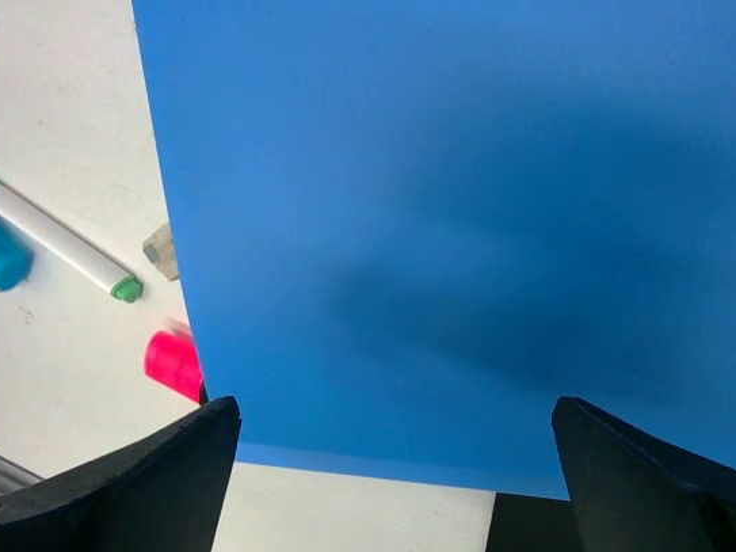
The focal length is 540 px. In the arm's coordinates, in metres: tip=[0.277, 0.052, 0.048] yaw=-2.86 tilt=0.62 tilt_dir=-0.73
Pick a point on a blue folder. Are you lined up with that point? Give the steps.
Blue folder: at (456, 216)
Going straight down, the gripper lands at: (441, 355)
Error right in the picture ≈ 0.005 m
Error up in the picture ≈ 0.050 m
Picture right, in the arm's axes = (cos(yaw), sin(yaw)) = (cos(-2.86), sin(-2.86)) = (-0.961, -0.278)
Picture up, in the arm's axes = (-sin(yaw), cos(yaw)) = (0.278, -0.961)
Move = error right × picture right + error up × picture up = 0.005 × (-0.961, -0.278) + 0.050 × (0.278, -0.961) = (0.009, -0.049) m
Target = tip + move = (0.277, 0.052) + (0.009, -0.049) = (0.286, 0.003) m
Distance to move = √(0.009² + (-0.049)²) = 0.050 m
Lined up (within 0.02 m)? 0.050 ≥ 0.02, so no
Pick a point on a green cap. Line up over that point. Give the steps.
Green cap: at (128, 290)
Going straight down, the gripper lands at: (441, 355)
Error right in the picture ≈ -0.154 m
Error up in the picture ≈ 0.009 m
Picture right, in the arm's axes = (cos(yaw), sin(yaw)) = (cos(-2.86), sin(-2.86)) = (-0.961, -0.278)
Picture up, in the arm's axes = (-sin(yaw), cos(yaw)) = (0.278, -0.961)
Move = error right × picture right + error up × picture up = -0.154 × (-0.961, -0.278) + 0.009 × (0.278, -0.961) = (0.150, 0.034) m
Target = tip + move = (0.277, 0.052) + (0.150, 0.034) = (0.427, 0.086) m
Distance to move = √(0.150² + 0.034²) = 0.154 m
Already lined up (within 0.02 m)? 0.154 ≥ 0.02, so no
